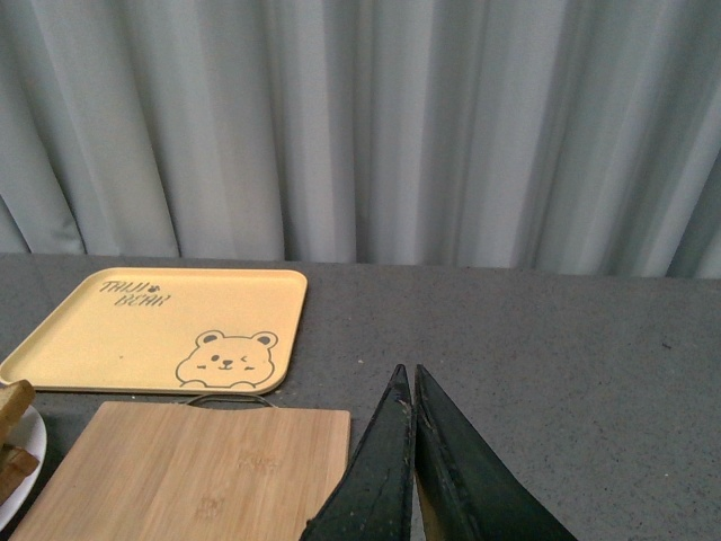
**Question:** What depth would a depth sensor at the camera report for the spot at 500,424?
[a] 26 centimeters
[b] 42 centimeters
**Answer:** [b]

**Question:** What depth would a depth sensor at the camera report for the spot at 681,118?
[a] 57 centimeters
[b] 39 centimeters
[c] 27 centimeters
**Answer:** [a]

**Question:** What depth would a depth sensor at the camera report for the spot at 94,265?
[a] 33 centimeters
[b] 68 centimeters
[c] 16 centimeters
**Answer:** [b]

